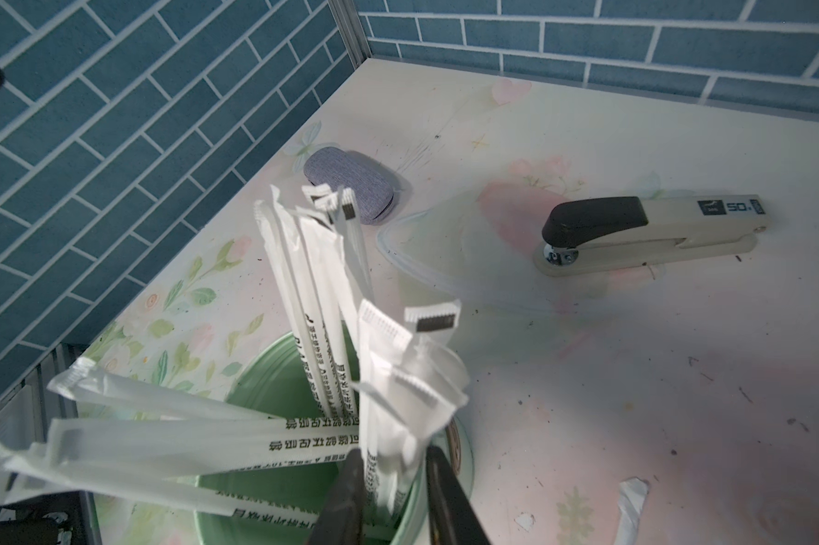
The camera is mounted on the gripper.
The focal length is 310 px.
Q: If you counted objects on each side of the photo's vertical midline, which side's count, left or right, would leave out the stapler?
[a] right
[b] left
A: [b] left
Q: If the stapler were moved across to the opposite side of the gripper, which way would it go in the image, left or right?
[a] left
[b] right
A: [a] left
